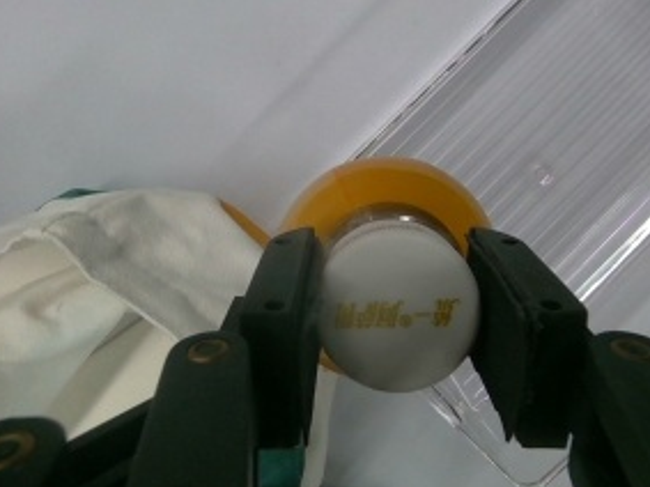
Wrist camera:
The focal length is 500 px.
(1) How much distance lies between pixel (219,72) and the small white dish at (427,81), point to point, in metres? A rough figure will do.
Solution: I don't see a small white dish.
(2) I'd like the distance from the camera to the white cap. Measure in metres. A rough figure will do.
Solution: It's about 0.09 metres away.
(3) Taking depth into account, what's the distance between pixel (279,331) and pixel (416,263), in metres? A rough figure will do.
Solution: About 0.03 metres apart.
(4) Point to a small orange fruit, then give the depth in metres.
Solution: I don't see a small orange fruit.
